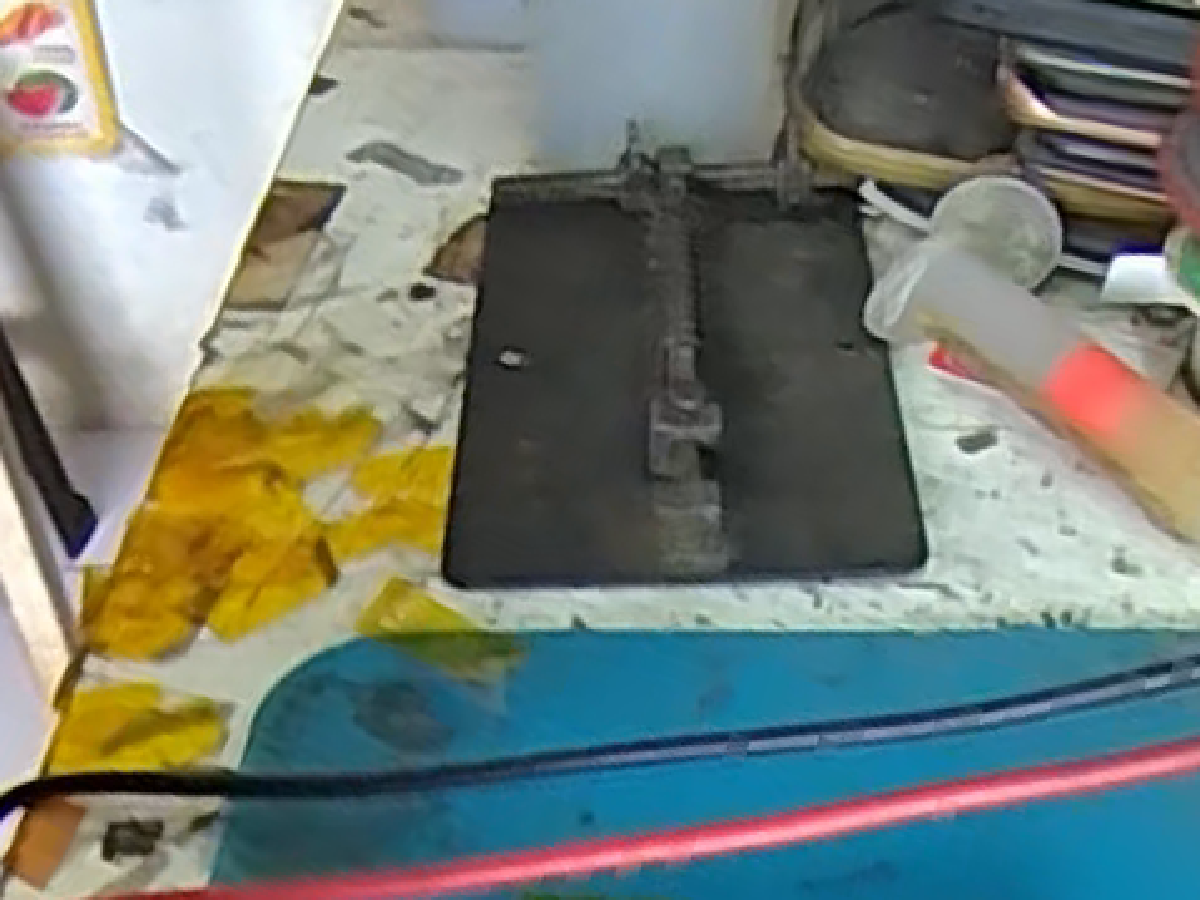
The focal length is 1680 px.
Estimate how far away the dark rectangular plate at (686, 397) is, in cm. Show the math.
Edges: (443, 541), (928, 541)
Physical size ≈ 9.2 cm
Apparent size = 928 - 443 = 485 px
Distance = focal length * physical size / apparent size = 1680 * 9.2 / 485 = 31.9 cm
